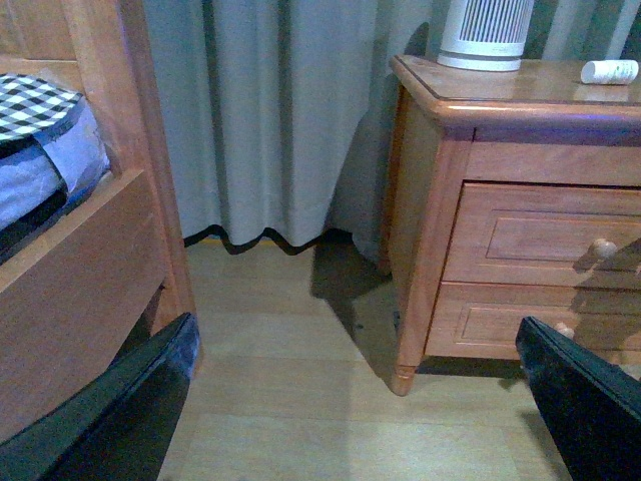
Measured from the camera, the wood floor located at (301, 402) is 0.657 meters away.
The z-distance from the camera to the nightstand located at (431, 200) is 0.470 meters.
Of the pair the spot at (230, 332) and the spot at (571, 285), the one farther out is the spot at (230, 332).
Seen from the camera, the spot at (238, 224) lies at a depth of 0.984 meters.
Of the spot at (354, 308) and the spot at (401, 289), the one sitting further away is the spot at (354, 308).
